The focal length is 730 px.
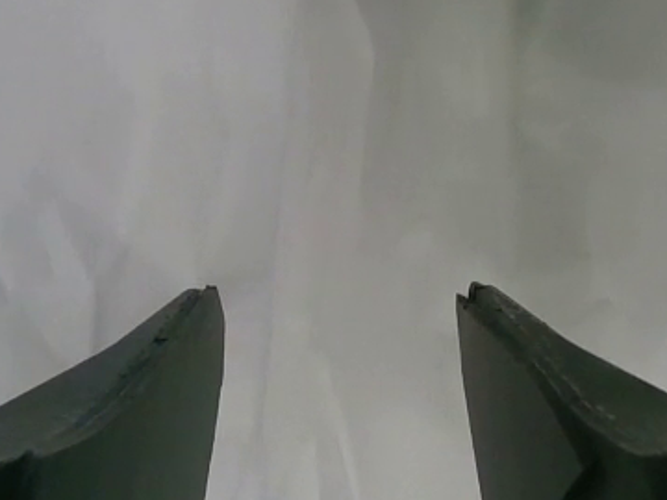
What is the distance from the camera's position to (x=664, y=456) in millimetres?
65

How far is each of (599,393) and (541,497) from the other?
1.5 centimetres

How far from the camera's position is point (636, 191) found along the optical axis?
0.218 meters

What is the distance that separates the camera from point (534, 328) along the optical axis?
11.7 centimetres

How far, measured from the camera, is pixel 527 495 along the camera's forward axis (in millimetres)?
101

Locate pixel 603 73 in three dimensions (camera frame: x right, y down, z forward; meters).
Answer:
(0.082, -0.054, 0.218)

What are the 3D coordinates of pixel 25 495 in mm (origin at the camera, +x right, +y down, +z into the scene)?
(-26, 20, 62)

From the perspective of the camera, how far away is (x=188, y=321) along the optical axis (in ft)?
0.402

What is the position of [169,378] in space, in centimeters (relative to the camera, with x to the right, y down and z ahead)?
(-2.4, 1.8, 10.7)

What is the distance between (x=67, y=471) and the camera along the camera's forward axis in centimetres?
7.1

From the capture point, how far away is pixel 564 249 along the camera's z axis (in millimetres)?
230

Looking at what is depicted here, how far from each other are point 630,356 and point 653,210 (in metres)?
0.046

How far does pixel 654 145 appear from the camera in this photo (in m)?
0.214

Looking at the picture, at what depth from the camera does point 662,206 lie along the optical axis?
214 mm

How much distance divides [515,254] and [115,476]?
0.578 ft
